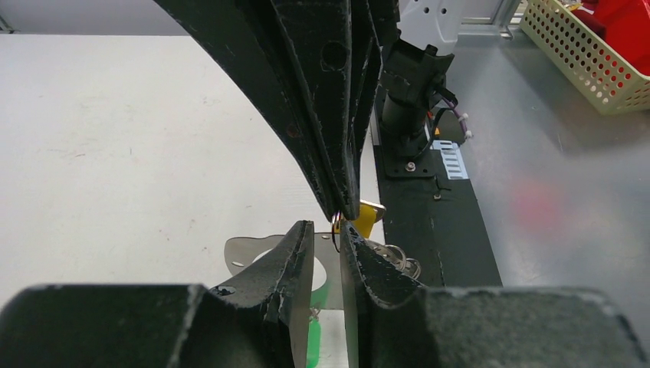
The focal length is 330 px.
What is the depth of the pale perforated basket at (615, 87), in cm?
51.5
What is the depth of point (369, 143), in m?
0.49
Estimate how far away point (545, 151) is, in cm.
50.1
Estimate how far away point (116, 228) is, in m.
0.40
